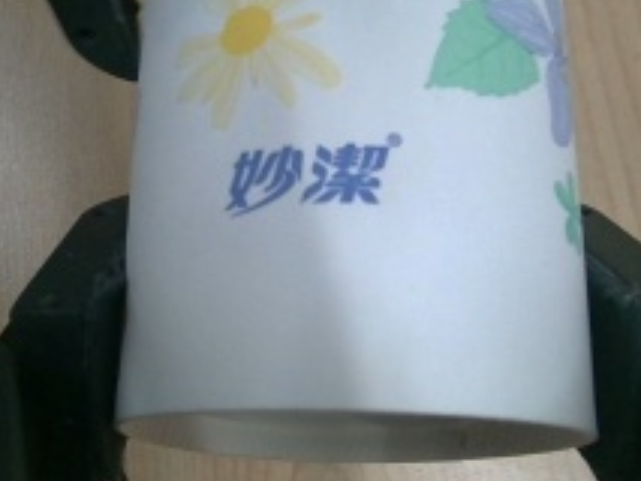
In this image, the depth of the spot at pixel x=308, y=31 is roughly six centimetres.
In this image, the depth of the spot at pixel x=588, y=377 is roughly seven centimetres.
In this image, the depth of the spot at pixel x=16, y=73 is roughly seventeen centimetres.
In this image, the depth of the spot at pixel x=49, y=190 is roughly sixteen centimetres.
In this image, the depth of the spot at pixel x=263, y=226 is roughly six centimetres.
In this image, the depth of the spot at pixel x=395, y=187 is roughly six centimetres.
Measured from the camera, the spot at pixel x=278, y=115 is six centimetres away.
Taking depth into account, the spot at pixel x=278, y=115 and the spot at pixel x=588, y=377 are four centimetres apart.
